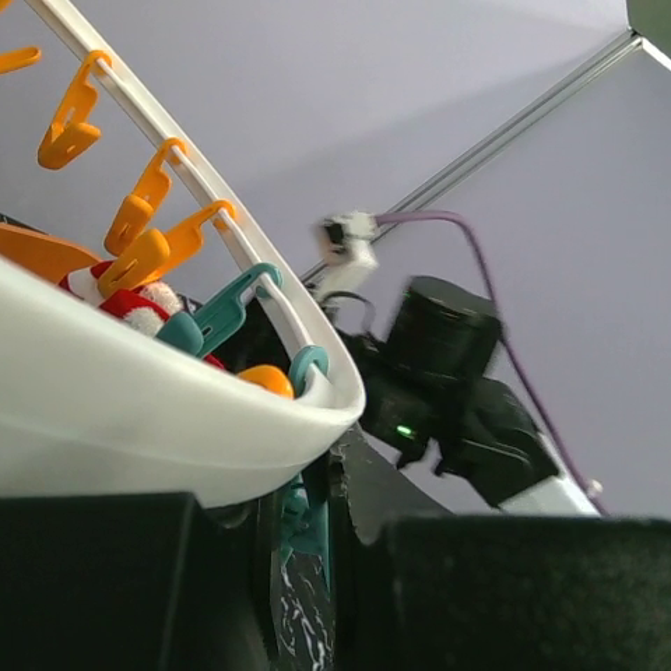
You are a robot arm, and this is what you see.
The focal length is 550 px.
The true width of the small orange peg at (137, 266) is 1.4 cm.
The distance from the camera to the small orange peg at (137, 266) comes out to 20.7 cm.
